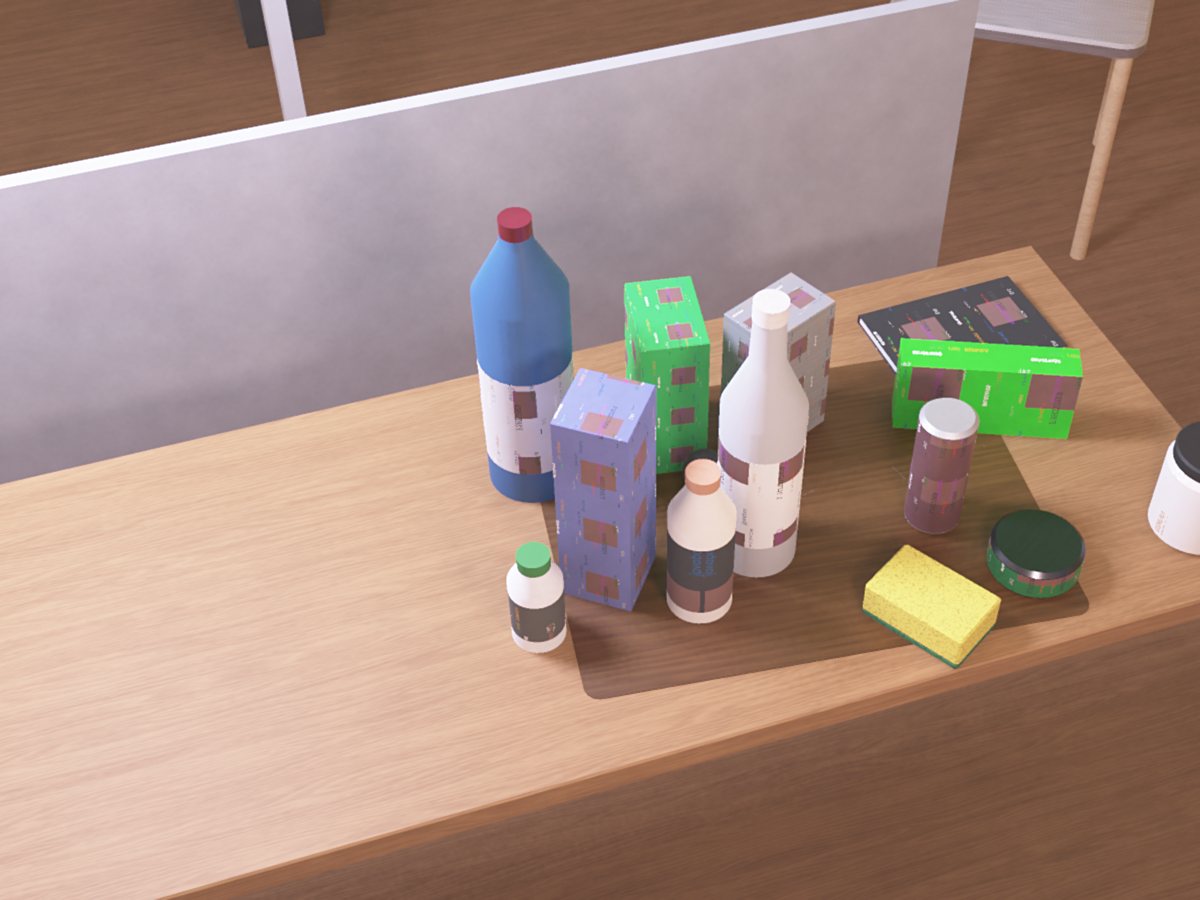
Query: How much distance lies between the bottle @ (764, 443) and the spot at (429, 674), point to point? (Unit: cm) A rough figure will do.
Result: Around 36 cm.
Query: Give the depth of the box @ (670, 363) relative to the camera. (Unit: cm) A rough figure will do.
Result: 147 cm or so.
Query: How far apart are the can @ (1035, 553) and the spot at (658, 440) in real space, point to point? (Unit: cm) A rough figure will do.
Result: It's about 37 cm.
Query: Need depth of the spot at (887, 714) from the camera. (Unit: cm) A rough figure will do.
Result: Close to 231 cm.
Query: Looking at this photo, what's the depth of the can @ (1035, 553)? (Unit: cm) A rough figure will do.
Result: Estimated at 145 cm.
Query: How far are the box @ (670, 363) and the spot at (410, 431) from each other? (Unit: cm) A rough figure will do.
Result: Estimated: 31 cm.
